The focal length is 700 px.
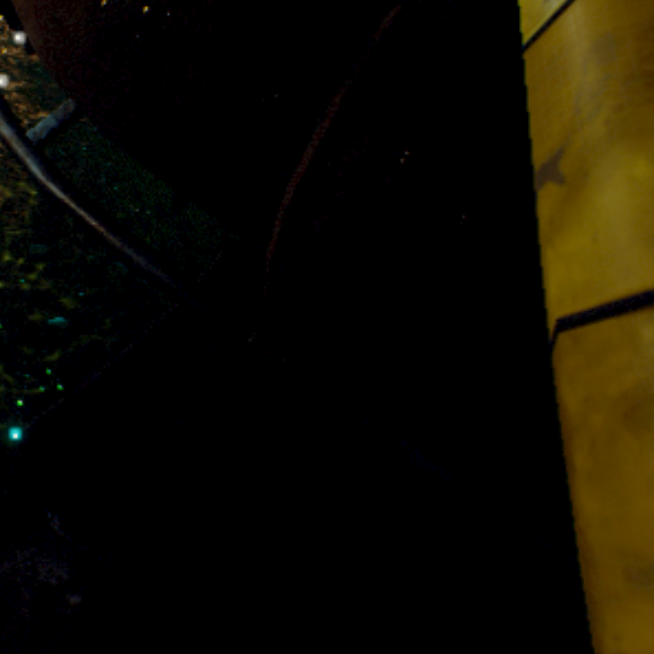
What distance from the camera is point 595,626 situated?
1.01m

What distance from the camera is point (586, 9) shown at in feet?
3.42

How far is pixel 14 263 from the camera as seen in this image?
438 inches

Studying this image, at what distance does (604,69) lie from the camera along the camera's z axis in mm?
993

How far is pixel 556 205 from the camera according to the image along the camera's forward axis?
3.42 ft

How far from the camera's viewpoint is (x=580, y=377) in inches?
38.4

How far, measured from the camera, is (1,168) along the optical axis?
40.8 ft

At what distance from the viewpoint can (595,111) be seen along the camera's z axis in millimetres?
993

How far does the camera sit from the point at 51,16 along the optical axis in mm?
2142
